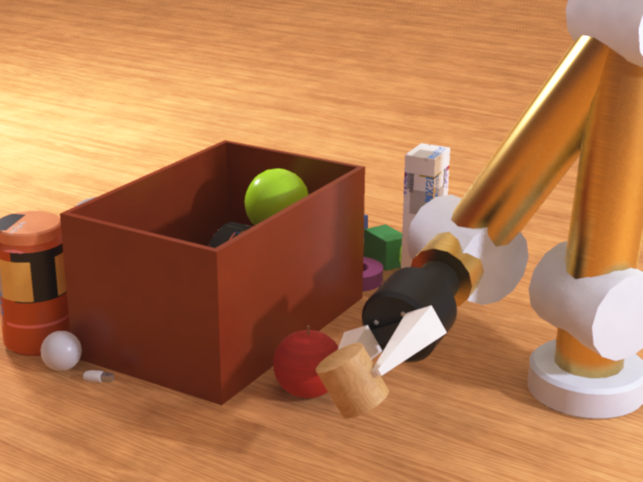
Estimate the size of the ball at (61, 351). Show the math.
Actual size ≈ 4.2 cm
Opposite edges: (41, 351), (81, 351)
Apparent size = 81 − 41 = 40 px
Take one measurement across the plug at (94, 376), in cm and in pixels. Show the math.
Actual size ≈ 3.2 cm
Opposite edges: (83, 376), (113, 376)
Apparent size = 113 − 83 = 30 px
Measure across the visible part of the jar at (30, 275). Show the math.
Actual size ≈ 15.9 cm
Opposite edges: (25, 211), (38, 355)
Apparent size = √((38 − 25)² + (355 − 211)²) = 145 px
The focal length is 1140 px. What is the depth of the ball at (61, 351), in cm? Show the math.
Depth = focal length × actual size ÷ apparent size = 1140 × 4.2 ÷ 40 = 119.7 cm
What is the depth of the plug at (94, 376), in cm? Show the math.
Depth = focal length × actual size ÷ apparent size = 1140 × 3.2 ÷ 30 = 121.6 cm
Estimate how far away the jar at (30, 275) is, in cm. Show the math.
Depth = focal length × actual size ÷ apparent size = 1140 × 15.9 ÷ 145 = 125.0 cm
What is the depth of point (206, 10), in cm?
307.1
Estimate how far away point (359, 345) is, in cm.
103.7
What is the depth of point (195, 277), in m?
1.126
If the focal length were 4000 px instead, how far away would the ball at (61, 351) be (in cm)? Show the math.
Depth = focal length × actual size ÷ apparent size = 4000 × 4.2 ÷ 40 = 420.0 cm
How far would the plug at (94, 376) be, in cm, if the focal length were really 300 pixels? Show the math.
Depth = focal length × actual size ÷ apparent size = 300 × 3.2 ÷ 30 = 32.0 cm
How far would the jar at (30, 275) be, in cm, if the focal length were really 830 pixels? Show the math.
Depth = focal length × actual size ÷ apparent size = 830 × 15.9 ÷ 145 = 91.0 cm
